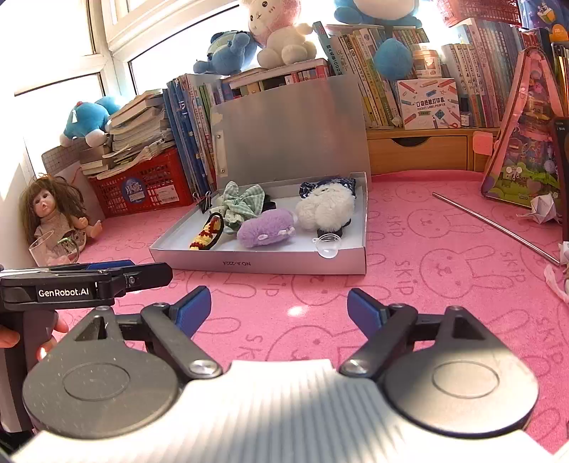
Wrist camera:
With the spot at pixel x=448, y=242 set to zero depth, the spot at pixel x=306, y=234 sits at 84 mm.
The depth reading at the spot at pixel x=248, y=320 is 248 mm.
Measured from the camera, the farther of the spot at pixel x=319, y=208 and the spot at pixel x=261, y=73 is the spot at pixel x=261, y=73.
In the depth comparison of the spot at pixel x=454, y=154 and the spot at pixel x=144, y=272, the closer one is the spot at pixel x=144, y=272.
